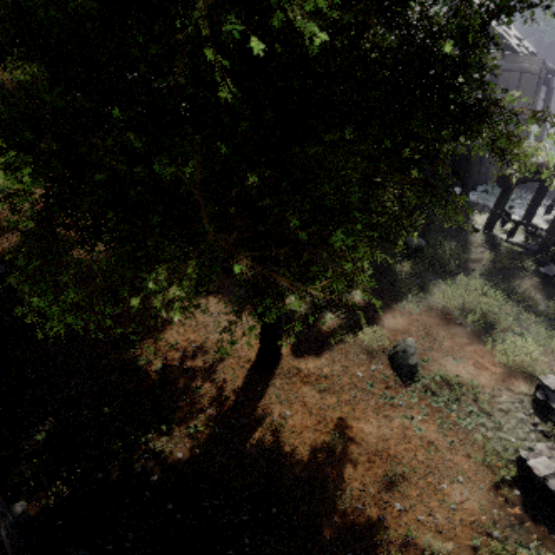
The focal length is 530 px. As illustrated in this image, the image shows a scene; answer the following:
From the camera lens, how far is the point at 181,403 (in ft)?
34.1

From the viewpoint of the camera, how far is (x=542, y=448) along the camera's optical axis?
9631mm

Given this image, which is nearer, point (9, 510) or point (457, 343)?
point (9, 510)

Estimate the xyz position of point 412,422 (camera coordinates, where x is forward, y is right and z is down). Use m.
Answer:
(10.35, 2.72, 2.91)

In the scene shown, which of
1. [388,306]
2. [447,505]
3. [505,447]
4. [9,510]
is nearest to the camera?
[9,510]

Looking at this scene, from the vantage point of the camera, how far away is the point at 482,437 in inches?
399

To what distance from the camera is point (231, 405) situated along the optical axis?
10.4 meters

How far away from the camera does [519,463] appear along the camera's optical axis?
936 cm

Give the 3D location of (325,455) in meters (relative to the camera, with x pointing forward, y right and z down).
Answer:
(9.47, 0.89, 3.23)

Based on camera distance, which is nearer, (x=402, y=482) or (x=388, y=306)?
(x=402, y=482)

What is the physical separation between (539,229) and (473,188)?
27.3 feet

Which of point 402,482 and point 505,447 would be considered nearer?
point 402,482

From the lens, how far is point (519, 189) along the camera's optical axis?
28.9 meters

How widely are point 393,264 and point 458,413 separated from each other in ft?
20.1

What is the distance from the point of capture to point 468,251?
57.0 ft

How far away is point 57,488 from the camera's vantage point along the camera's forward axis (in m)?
8.35

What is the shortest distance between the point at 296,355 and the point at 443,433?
11.9 feet

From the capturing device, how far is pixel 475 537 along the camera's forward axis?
8.14 metres

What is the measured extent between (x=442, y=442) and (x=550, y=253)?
9952 mm

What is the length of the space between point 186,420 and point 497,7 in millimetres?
8317

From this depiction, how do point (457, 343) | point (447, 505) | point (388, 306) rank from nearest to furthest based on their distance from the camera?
point (447, 505) → point (457, 343) → point (388, 306)

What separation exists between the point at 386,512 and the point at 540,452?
3378mm

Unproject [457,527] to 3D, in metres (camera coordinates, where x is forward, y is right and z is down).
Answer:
(8.34, 2.96, 4.11)
